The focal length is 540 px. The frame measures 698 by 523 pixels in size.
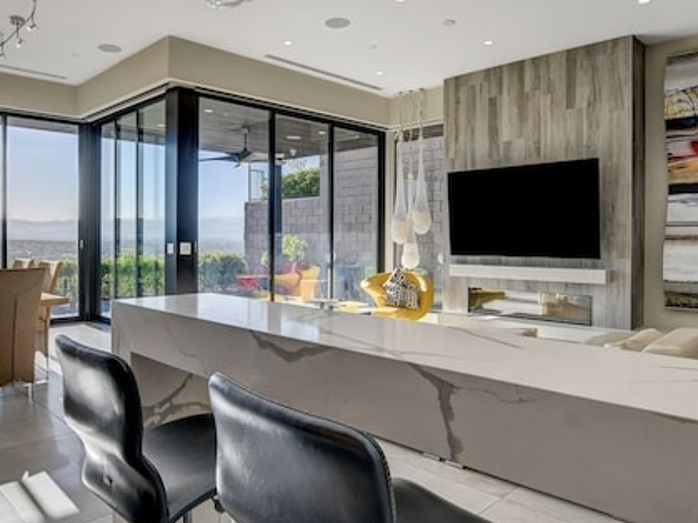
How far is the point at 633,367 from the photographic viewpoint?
1000mm

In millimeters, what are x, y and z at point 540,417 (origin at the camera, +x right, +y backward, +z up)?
(282, -814, -229)

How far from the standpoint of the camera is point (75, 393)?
1356mm

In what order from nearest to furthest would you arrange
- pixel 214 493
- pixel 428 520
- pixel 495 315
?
pixel 428 520 → pixel 214 493 → pixel 495 315

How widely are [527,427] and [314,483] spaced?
13.0 inches

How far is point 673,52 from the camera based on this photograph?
18.2 ft

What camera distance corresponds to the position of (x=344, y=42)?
5554 millimetres

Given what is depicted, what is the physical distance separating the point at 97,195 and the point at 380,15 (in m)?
4.85

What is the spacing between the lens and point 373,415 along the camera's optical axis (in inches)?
40.6

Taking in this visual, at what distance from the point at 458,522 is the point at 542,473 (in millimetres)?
399

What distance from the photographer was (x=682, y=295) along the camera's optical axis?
5461 millimetres

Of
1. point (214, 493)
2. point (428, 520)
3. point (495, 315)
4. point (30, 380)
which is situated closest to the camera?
point (428, 520)

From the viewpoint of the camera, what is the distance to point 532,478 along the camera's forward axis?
0.82m

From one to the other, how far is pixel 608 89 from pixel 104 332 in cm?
654

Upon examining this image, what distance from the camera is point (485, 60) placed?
6177mm

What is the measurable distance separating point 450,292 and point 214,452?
18.4ft

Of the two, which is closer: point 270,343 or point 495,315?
point 270,343

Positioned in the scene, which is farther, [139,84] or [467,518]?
[139,84]

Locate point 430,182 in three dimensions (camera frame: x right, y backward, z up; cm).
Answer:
(115, -762, 113)

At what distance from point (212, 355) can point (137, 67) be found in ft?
17.8

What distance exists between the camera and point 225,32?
5248 mm

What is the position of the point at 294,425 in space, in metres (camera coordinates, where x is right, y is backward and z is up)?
(-0.08, -0.73, -0.22)

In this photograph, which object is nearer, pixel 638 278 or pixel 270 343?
pixel 270 343
